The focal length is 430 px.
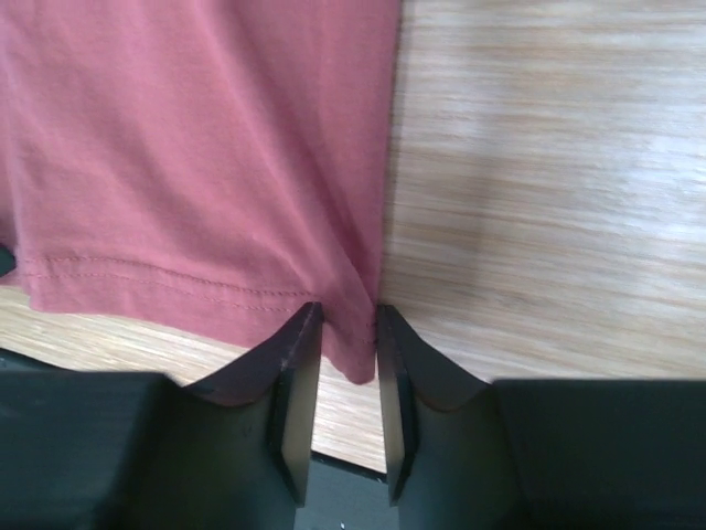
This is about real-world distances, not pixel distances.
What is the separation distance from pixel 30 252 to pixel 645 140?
0.205 meters

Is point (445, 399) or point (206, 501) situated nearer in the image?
point (206, 501)

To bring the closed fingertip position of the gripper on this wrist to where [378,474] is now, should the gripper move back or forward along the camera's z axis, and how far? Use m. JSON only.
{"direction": "forward", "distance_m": 0.035}

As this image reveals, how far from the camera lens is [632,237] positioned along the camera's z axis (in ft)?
0.383

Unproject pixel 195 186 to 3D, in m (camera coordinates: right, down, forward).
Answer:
(-0.053, -0.026, 0.145)

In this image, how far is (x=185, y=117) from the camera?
13.8 centimetres

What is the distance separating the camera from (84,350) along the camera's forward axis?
224mm

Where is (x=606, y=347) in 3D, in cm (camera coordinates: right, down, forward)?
(7.7, 2.5, 13.1)

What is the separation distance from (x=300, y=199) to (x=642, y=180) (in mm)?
93

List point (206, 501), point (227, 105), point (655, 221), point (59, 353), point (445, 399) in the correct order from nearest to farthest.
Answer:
point (206, 501) → point (445, 399) → point (655, 221) → point (227, 105) → point (59, 353)

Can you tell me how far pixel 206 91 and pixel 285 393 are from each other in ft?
0.327

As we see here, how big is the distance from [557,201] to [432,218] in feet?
0.116

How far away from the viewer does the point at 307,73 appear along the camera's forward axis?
124 mm

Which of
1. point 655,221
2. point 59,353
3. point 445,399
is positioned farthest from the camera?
point 59,353

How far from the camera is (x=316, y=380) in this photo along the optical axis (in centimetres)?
13.4

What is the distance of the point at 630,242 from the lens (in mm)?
117

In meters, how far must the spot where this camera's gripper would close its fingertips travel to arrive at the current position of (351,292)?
0.014

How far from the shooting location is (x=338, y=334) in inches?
5.79

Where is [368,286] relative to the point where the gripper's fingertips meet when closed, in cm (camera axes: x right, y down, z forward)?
(0.7, -1.1, -0.7)

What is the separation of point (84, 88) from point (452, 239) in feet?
0.433

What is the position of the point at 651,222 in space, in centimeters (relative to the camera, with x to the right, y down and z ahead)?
(7.9, -1.1, 11.4)

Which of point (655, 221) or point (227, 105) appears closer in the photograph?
point (655, 221)

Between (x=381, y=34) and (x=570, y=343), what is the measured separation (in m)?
0.107

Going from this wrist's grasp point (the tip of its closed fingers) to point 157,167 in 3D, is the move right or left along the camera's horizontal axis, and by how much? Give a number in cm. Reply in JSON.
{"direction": "left", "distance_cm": 6.5}

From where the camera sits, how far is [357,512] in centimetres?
19.6

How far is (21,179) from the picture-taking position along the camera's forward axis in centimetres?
15.6

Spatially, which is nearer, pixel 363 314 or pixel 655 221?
pixel 655 221
